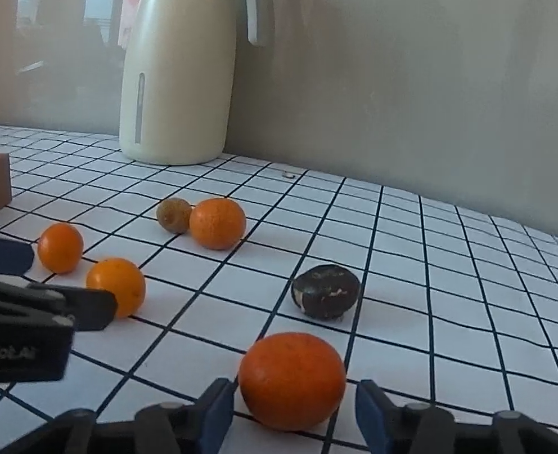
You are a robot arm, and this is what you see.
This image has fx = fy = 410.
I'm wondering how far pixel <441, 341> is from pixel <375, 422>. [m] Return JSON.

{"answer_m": 0.155}

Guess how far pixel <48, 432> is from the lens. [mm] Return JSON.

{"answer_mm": 70}

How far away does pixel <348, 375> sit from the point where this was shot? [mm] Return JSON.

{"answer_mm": 198}

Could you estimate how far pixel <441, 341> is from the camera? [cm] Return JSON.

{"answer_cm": 23.4}

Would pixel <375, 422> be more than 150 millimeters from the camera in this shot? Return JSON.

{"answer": false}

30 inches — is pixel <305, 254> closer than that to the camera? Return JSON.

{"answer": true}

